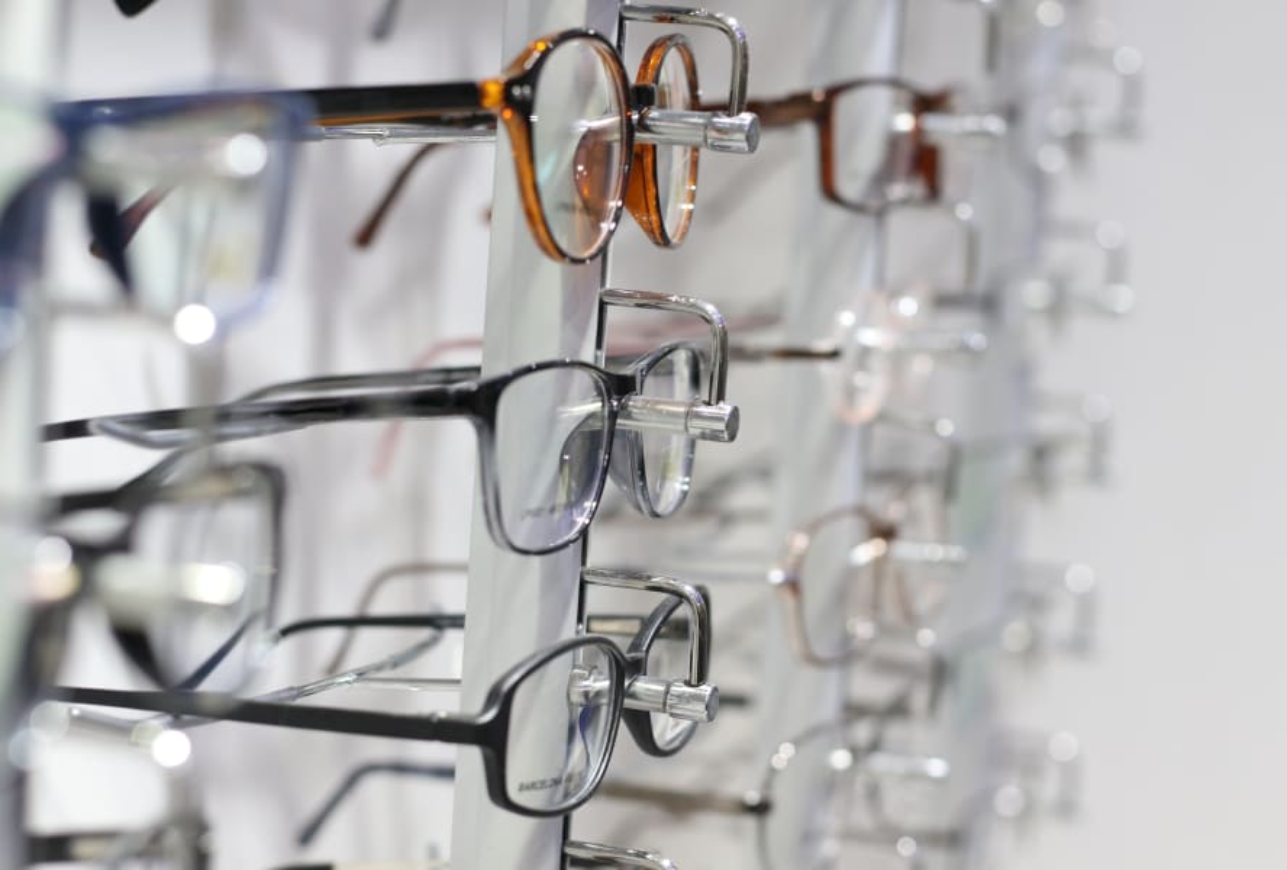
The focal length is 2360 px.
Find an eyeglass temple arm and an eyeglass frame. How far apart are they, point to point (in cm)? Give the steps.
Eyeglass temple arm: pixel (280, 712), depth ≈ 44.3 cm
Eyeglass frame: pixel (419, 406), depth ≈ 44.8 cm
Offset in the image plane ≈ 6.3 cm
Depth offset = 44.8 - 44.3 = 0.5 cm
Total distance = sqrt(offset in the image plane^2 + depth offset^2) = sqrt(6.3^2 + 0.5^2) = 6.3 cm
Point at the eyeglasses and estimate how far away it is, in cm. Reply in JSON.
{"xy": [507, 427], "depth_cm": 46.7}
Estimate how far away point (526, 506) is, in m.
0.468
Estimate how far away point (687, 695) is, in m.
0.488
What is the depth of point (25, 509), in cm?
43.9
